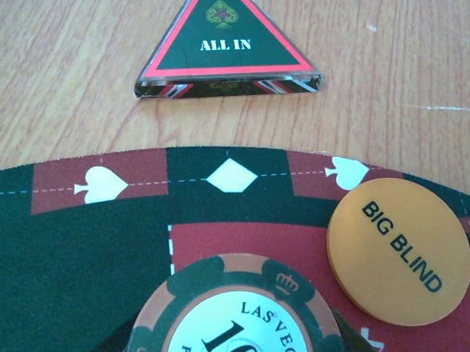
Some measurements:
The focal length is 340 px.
To line the gripper up with the orange BIG BLIND button at 399,254, it needs to move 5.1cm right.
The approach depth from the fingertips to the orange BIG BLIND button at 399,254 is about 2.0cm.
